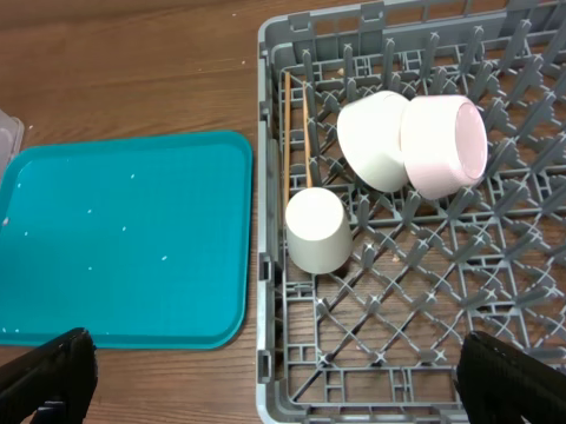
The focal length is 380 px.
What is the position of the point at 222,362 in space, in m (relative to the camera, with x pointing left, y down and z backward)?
(0.073, 0.181, -0.459)

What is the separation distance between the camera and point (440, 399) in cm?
39.9

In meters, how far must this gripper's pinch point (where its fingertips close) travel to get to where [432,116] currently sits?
0.357

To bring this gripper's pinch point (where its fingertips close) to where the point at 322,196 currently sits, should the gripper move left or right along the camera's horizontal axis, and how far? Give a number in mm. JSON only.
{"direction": "right", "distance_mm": 40}

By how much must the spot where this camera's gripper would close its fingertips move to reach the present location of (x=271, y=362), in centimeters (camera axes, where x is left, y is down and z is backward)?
(0.9, 10.8, -26.8)

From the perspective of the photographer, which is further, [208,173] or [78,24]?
[78,24]

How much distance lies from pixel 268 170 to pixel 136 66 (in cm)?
38.7

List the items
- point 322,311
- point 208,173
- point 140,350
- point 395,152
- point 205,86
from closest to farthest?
1. point 395,152
2. point 322,311
3. point 140,350
4. point 208,173
5. point 205,86

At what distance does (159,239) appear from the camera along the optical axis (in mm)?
527

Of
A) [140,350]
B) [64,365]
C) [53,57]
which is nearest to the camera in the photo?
[64,365]

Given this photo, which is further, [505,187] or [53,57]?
[53,57]

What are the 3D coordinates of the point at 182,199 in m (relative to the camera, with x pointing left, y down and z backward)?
(0.144, -0.018, -0.545)

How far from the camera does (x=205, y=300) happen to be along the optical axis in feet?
1.594

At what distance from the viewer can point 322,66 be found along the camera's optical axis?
57.1 centimetres

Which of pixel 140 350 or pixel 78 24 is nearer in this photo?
pixel 140 350

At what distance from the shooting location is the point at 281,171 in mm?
506

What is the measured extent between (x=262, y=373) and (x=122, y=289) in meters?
0.256

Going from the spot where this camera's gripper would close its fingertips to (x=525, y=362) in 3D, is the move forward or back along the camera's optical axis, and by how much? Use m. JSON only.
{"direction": "back", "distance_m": 0.020}

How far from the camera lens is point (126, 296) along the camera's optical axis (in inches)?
19.88

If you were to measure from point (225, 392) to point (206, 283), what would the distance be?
133mm

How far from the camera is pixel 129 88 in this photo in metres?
0.645

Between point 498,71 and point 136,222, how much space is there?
54.2cm

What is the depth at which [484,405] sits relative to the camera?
8.6cm

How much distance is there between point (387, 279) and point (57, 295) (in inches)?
17.38

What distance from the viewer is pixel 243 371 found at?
451 millimetres

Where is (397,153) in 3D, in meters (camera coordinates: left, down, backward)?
(-0.119, -0.061, -0.400)

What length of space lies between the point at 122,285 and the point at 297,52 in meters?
0.411
